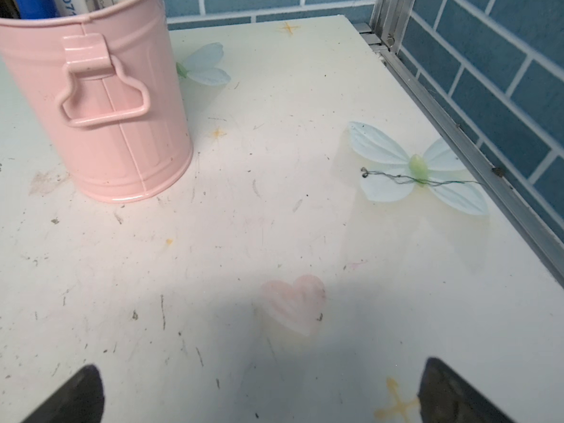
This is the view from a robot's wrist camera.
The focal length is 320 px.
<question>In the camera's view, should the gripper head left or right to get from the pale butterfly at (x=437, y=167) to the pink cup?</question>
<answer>Left</answer>
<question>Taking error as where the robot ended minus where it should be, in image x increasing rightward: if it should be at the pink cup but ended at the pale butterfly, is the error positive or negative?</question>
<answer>Positive</answer>
